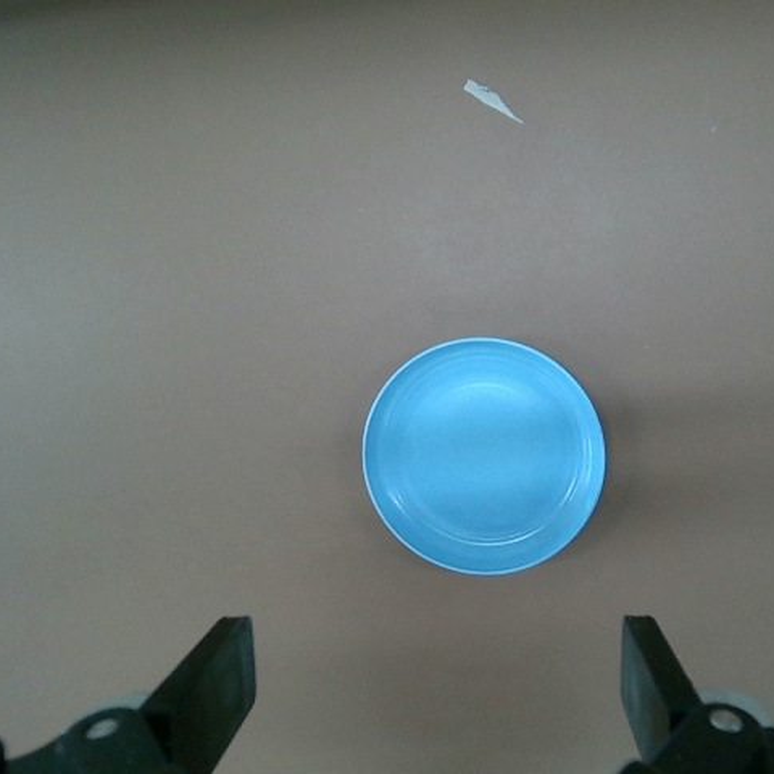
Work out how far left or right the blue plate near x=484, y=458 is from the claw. right 14 millimeters
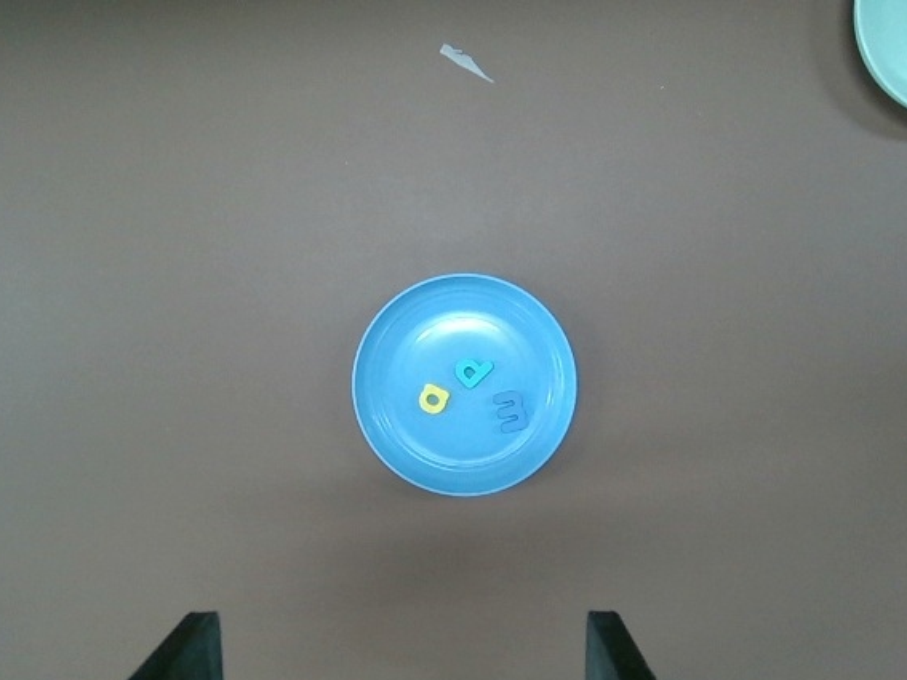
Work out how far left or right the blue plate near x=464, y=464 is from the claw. right 28 millimeters
